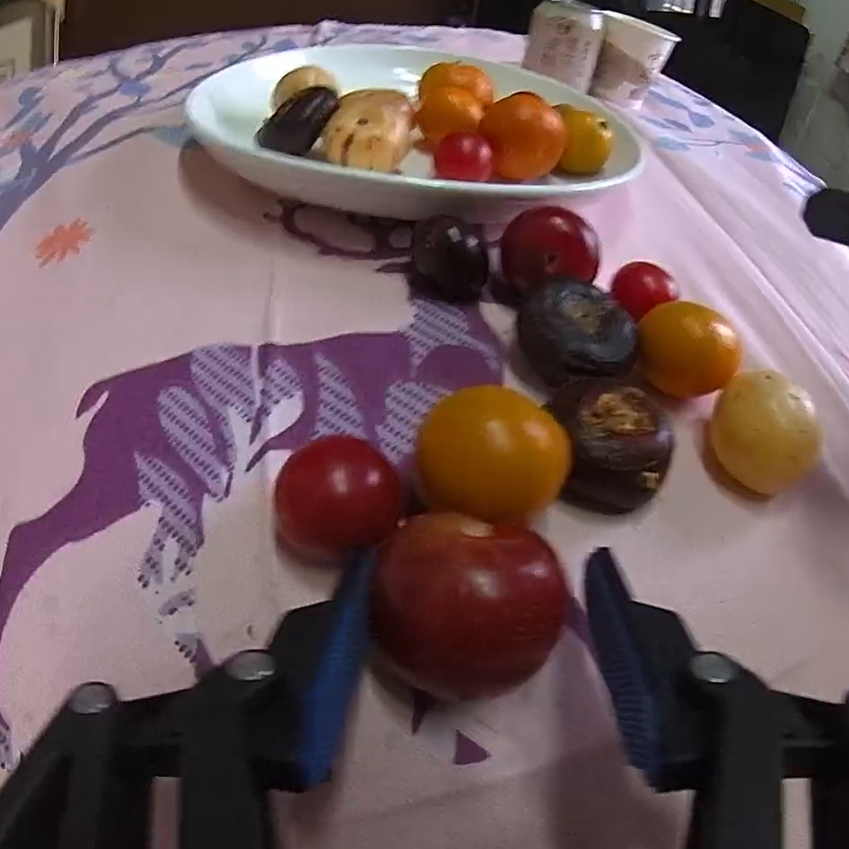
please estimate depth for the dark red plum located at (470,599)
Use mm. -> 95 millimeters.
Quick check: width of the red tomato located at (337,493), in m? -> 0.031 meters.
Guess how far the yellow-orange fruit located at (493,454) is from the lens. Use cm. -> 12.3 centimeters.
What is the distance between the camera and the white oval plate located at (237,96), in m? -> 0.263 meters.
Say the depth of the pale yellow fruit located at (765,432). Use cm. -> 15.7 centimeters.
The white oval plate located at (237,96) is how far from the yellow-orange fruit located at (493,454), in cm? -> 28.7 centimeters.
